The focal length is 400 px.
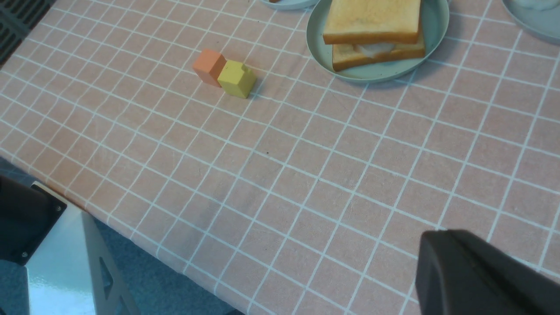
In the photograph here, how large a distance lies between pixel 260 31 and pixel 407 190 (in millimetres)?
339

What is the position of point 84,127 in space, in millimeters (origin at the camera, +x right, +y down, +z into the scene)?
(-323, -59, 631)

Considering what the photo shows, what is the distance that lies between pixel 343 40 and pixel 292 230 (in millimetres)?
249

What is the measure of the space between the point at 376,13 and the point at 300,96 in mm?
141

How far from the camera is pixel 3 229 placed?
0.483m

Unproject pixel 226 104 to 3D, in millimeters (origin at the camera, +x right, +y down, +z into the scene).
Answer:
(-89, -86, 569)

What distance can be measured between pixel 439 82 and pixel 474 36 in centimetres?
8.0

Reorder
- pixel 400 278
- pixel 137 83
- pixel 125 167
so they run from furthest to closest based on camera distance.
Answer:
pixel 137 83
pixel 125 167
pixel 400 278

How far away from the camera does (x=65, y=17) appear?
2.558 feet

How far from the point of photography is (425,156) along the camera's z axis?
455mm

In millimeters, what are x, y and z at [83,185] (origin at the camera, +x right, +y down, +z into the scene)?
(-297, 31, 579)

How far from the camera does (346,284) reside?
419 mm

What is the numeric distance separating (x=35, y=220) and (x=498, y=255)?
57.6 centimetres

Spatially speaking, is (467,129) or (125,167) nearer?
(467,129)

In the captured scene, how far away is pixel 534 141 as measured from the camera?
429mm

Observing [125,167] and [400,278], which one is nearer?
[400,278]

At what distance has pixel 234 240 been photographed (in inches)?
18.75

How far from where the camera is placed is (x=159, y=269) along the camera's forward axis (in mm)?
1364

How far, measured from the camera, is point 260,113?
54.5 centimetres

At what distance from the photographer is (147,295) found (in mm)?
1337

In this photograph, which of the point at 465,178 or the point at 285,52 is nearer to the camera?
the point at 465,178

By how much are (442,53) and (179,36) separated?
0.412m

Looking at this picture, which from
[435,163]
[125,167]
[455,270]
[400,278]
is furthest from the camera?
[125,167]
